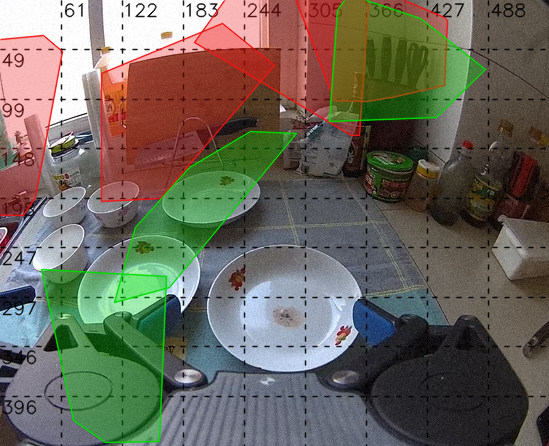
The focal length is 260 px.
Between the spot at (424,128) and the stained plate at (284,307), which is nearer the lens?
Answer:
The stained plate at (284,307)
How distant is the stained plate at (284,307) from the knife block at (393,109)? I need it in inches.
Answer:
~19.2 inches
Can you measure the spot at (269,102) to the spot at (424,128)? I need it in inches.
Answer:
~14.0 inches
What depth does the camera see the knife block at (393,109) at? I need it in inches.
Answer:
~20.5 inches
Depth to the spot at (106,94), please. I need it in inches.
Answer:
~19.9 inches
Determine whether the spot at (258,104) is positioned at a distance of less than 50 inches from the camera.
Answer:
Yes
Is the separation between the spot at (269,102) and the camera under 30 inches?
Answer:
Yes
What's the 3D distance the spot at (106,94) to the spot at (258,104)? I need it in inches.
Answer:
~15.1 inches
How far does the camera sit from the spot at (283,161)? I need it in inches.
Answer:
~24.3 inches
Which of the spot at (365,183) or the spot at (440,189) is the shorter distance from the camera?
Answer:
The spot at (440,189)
